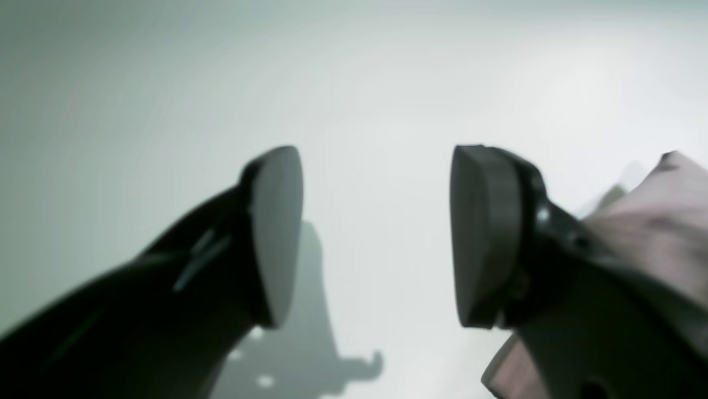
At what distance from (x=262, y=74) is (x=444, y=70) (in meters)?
0.134

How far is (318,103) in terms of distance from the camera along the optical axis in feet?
1.000

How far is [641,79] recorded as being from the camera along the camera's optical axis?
325 mm

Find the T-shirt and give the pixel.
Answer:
[677, 219]

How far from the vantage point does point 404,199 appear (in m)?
0.284

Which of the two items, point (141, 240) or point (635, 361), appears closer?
point (635, 361)

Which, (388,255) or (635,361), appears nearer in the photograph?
(635,361)

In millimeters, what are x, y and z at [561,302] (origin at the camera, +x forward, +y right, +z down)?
(76, 39, 19)

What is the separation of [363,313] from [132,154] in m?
0.177

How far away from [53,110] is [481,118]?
0.943 ft

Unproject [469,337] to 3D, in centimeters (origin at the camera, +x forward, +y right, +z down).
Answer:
(25.4, 7.1, 8.4)

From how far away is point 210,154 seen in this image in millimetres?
285

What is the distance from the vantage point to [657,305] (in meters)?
0.057

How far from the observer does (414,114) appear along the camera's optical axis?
12.07 inches

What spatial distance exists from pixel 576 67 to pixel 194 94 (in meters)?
0.287

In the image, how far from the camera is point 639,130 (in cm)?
31.1

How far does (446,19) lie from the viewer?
1.102ft
